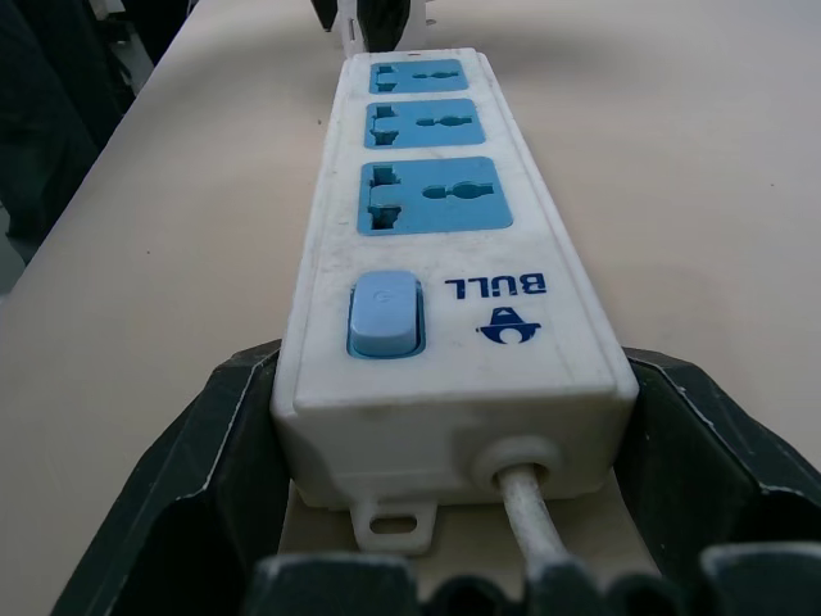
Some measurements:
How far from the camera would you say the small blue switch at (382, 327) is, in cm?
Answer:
7.5
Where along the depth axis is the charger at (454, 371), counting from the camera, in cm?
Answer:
7.3
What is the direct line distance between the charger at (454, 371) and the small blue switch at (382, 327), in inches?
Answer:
0.5
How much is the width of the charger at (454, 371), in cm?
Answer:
5.4
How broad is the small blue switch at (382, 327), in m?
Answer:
0.010
